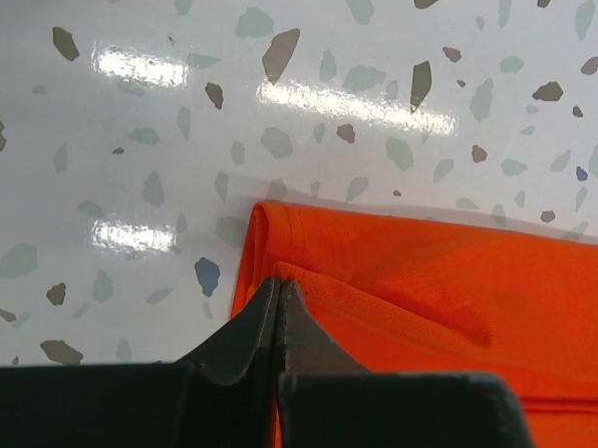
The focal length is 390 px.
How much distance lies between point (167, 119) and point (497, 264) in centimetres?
19.0

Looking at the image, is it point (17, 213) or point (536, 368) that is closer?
point (17, 213)

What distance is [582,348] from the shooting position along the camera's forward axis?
24.3 centimetres

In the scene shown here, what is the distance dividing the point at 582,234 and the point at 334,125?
178 mm

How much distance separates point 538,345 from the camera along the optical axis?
9.10 inches

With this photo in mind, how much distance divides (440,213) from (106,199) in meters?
0.18

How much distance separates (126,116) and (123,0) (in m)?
0.05

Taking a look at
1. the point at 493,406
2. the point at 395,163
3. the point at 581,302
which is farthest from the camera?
the point at 581,302

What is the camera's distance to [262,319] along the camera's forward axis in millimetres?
100

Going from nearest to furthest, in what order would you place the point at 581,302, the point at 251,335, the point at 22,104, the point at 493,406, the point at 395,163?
the point at 493,406, the point at 251,335, the point at 22,104, the point at 395,163, the point at 581,302

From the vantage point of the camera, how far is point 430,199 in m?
0.22

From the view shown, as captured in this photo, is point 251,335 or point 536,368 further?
point 536,368

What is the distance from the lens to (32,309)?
0.19m

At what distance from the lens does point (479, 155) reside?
0.711ft

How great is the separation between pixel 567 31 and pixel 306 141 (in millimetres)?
155

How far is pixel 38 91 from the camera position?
0.555ft

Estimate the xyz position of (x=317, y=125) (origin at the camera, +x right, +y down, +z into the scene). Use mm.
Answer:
(9, -49, 196)

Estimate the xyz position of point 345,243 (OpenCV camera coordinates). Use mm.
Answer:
(24, 10, 199)

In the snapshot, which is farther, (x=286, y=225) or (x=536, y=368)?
(x=536, y=368)

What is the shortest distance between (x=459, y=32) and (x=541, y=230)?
0.423 ft

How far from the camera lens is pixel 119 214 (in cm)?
18.9

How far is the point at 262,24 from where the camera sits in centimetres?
17.9

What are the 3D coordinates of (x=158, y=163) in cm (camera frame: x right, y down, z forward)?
(-6.7, -2.9, 18.6)
